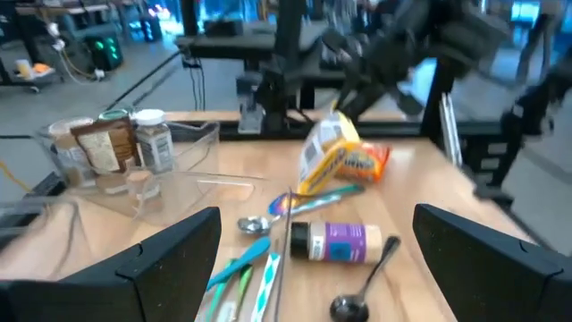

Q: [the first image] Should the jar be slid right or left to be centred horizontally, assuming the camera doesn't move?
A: right
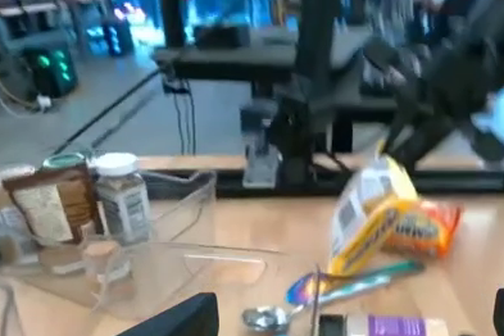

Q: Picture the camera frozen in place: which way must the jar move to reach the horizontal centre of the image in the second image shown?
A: right
